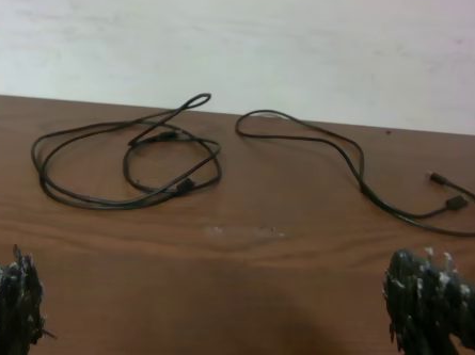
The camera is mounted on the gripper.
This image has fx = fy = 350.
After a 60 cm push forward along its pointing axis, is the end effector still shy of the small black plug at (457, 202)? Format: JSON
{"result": false}

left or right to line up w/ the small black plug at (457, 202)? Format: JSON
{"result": "right"}

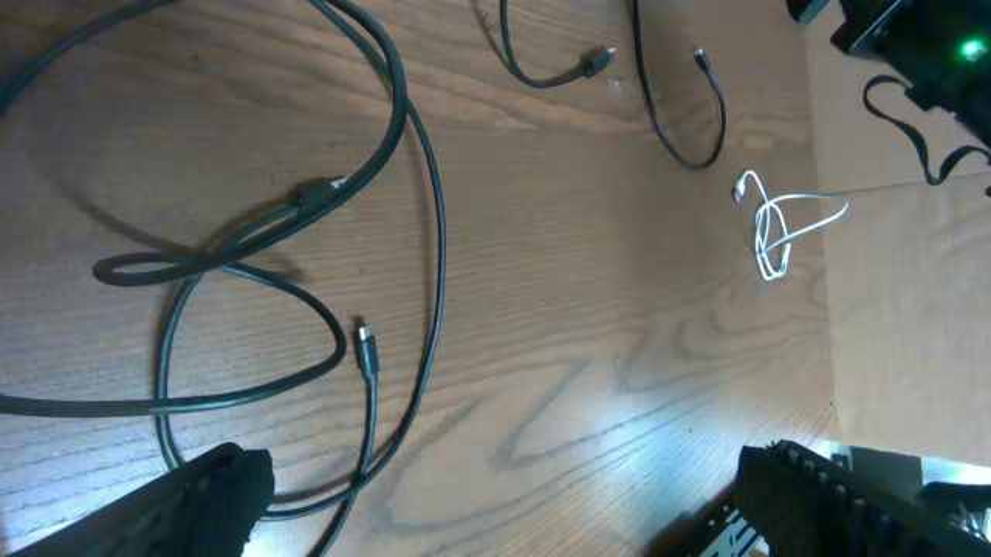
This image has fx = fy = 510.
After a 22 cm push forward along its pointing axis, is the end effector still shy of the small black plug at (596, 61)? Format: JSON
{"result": true}

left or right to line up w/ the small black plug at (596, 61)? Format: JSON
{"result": "right"}

